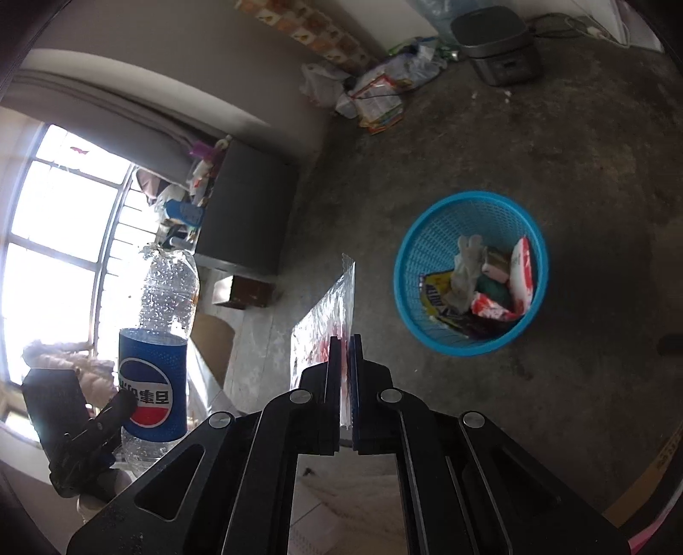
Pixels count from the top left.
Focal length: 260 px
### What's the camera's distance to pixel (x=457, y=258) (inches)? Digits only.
19.1

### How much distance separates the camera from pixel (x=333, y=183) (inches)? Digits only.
39.7

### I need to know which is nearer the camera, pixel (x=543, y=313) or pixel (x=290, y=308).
pixel (x=543, y=313)

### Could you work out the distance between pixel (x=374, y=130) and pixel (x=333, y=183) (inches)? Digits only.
10.9

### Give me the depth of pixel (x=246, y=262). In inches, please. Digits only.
41.1

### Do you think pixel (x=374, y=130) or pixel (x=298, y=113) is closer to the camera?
pixel (x=374, y=130)

